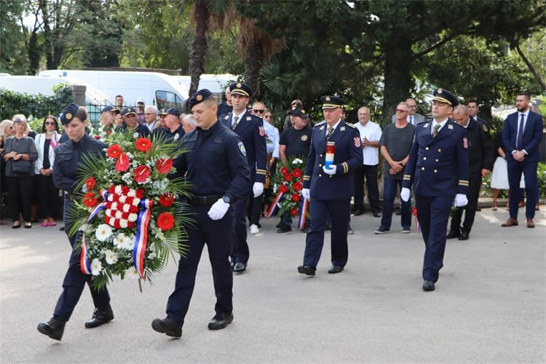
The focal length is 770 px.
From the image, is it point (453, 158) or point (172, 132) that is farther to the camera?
point (172, 132)

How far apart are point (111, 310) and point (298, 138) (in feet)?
20.7

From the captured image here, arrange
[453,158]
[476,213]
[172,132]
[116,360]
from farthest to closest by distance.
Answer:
1. [476,213]
2. [172,132]
3. [453,158]
4. [116,360]

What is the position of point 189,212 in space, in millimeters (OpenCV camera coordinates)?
(-665, 247, 6156)

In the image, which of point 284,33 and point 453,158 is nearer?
point 453,158

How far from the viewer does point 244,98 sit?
8.96 metres

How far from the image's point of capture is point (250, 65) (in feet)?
56.8

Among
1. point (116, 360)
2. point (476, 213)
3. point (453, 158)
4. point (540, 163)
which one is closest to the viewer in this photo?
point (116, 360)

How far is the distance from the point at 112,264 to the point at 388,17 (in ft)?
29.7

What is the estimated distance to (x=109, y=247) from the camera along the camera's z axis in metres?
5.96

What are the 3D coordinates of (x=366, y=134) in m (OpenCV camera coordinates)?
(1.61, -0.82, 13.30)

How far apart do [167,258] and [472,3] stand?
9.76 metres

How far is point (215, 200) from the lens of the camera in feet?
20.3

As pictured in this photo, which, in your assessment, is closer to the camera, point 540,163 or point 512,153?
point 512,153

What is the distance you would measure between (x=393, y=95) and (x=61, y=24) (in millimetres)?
30272

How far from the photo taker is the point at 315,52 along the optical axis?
51.8 ft

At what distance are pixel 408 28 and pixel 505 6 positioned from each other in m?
1.82

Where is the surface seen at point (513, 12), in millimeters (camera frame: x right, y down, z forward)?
(4403, -3098, 14125)

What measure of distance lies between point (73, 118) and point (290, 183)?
6293 millimetres

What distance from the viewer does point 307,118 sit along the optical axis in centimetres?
1233

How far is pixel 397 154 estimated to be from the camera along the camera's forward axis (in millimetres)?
12133

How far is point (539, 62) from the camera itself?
2456 centimetres

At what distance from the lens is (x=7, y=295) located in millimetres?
7621
